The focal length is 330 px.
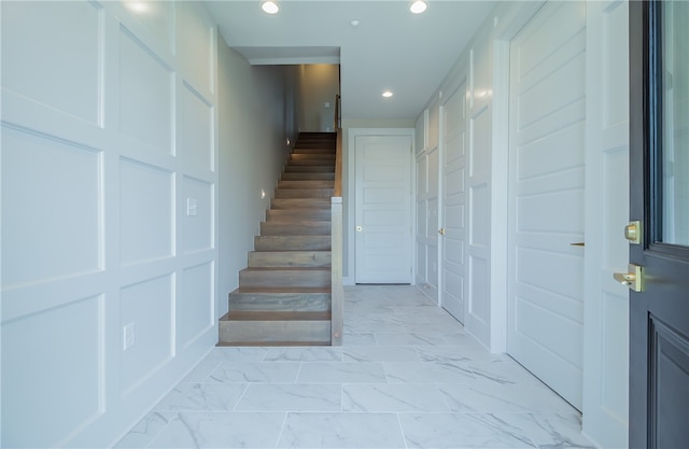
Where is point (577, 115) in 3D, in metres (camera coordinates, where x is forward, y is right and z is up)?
(1.66, 1.18, 0.55)

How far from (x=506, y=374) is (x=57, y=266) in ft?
7.86

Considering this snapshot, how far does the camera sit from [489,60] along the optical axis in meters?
2.42

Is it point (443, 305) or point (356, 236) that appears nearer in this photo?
point (443, 305)

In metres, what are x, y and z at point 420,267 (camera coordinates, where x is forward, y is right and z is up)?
(4.76, 1.10, -0.63)

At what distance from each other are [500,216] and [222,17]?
257 cm

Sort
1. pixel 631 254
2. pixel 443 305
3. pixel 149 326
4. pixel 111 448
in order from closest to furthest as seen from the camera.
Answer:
pixel 631 254
pixel 111 448
pixel 149 326
pixel 443 305

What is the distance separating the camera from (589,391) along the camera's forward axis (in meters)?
1.43

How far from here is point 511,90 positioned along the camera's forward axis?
229 centimetres

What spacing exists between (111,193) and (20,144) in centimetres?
39

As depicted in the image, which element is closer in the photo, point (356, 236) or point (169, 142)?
point (169, 142)

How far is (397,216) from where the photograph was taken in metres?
5.11

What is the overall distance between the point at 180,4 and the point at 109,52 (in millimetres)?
885

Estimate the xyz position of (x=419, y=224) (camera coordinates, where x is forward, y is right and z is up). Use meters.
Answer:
(4.80, 1.10, 0.00)

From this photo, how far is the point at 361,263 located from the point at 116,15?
4.16 m

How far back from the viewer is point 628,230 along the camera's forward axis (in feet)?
3.04

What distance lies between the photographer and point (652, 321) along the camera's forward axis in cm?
84

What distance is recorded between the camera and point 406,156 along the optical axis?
16.7ft

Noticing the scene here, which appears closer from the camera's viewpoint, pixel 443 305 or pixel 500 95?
pixel 500 95

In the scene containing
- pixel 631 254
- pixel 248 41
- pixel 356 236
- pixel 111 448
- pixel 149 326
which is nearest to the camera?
pixel 631 254

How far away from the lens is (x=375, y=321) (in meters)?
3.23

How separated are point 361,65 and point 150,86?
208 centimetres

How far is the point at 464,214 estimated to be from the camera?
115 inches
